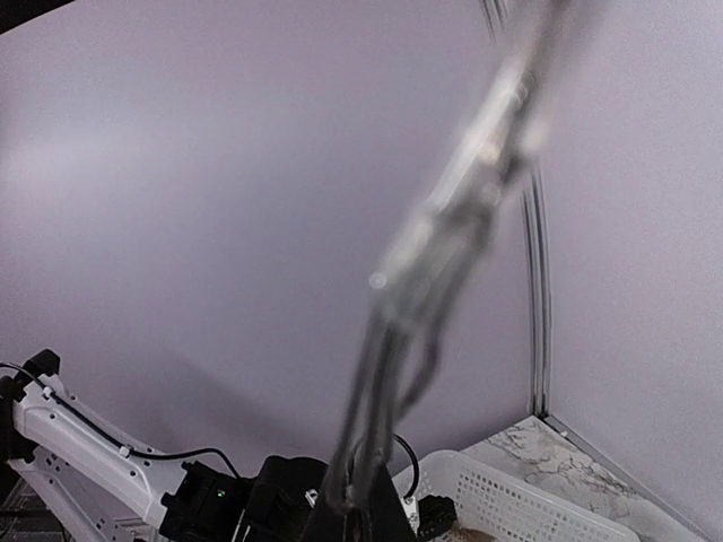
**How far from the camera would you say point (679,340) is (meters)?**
0.379

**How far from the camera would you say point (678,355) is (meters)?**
0.382

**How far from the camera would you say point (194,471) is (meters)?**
0.309

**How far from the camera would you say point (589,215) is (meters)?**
0.517

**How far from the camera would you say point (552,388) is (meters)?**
0.690

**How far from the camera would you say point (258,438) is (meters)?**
0.609

